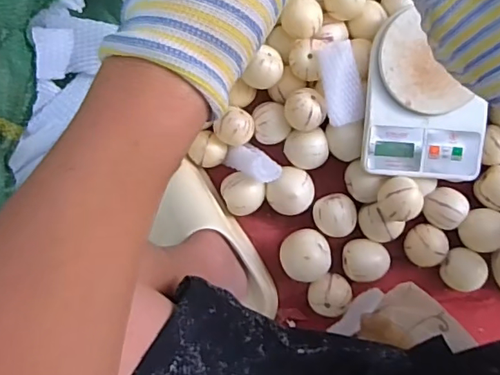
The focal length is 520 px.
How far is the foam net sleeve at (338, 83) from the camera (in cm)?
65.2
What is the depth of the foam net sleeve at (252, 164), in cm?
68.8
